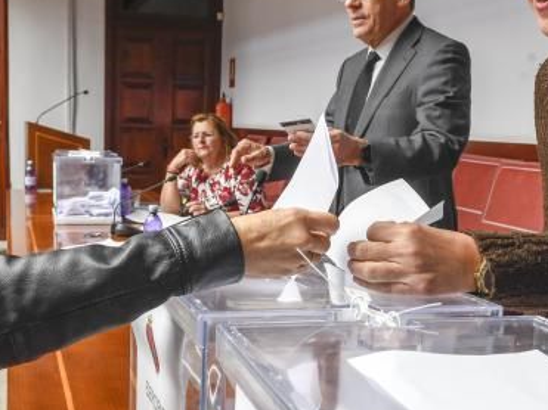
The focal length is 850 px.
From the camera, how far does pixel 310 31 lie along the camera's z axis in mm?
6551

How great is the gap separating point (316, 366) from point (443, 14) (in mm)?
4196

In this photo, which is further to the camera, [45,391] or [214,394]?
[45,391]

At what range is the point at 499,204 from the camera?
343 centimetres

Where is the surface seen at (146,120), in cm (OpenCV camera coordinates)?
(-128, -85, 852)

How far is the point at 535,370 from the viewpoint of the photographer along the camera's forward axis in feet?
2.39

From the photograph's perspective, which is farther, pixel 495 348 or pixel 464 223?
pixel 464 223

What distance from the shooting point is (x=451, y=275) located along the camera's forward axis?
0.83 meters

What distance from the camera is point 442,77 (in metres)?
2.13

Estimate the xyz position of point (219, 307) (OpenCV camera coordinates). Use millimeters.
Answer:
(-62, 117, 960)

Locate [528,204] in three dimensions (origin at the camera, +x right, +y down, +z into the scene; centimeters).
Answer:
(94, 0, 323)

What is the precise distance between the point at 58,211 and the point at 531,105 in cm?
212

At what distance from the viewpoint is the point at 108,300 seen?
709mm

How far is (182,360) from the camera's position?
0.96m

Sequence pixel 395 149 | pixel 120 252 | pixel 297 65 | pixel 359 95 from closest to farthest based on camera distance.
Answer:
pixel 120 252, pixel 395 149, pixel 359 95, pixel 297 65

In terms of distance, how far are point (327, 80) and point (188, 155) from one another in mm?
2506

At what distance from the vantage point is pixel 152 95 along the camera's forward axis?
853 centimetres

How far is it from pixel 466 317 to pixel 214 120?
9.81ft

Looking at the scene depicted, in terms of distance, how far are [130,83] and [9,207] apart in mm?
3535

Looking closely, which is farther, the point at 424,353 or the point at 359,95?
the point at 359,95

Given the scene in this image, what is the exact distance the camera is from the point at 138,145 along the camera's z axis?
8501mm

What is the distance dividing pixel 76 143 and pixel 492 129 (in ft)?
9.56

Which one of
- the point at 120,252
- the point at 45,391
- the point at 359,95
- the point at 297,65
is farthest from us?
the point at 297,65
